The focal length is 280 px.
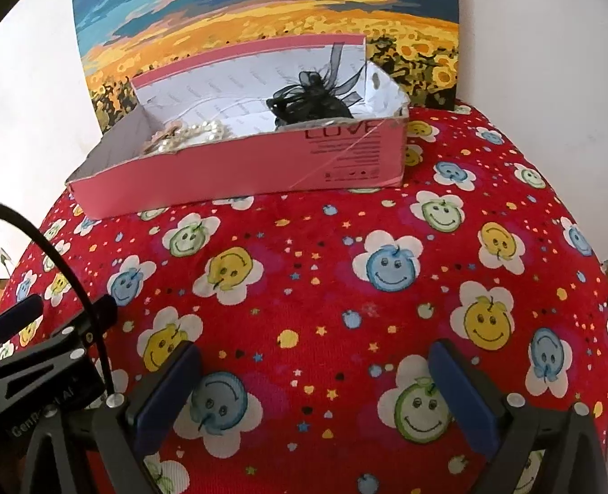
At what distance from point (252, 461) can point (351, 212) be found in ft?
0.477

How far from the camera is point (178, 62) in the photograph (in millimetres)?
239

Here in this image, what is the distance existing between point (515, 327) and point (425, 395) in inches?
2.45

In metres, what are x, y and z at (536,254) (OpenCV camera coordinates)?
(0.149, 0.002, 0.130)

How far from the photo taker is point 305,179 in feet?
0.584

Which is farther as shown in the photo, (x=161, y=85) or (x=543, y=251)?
(x=161, y=85)

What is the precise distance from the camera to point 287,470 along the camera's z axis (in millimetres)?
81

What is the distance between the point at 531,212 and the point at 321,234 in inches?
6.32

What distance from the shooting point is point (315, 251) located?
15.3cm

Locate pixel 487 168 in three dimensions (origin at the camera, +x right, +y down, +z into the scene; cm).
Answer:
(15.6, -7.0, 19.2)

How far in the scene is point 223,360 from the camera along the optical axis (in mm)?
116

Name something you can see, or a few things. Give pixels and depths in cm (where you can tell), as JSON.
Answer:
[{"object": "sunflower painting", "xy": [268, 10]}, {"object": "pink box", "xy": [241, 167], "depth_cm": 16.9}, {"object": "red smiley-print cloth", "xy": [335, 293], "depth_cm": 13.4}]

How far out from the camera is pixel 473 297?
12.1cm

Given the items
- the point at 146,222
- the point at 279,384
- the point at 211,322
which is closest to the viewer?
the point at 279,384

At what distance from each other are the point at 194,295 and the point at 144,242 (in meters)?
0.069

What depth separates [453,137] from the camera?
0.227 meters

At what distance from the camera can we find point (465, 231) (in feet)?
0.488

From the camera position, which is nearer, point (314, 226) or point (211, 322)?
point (211, 322)
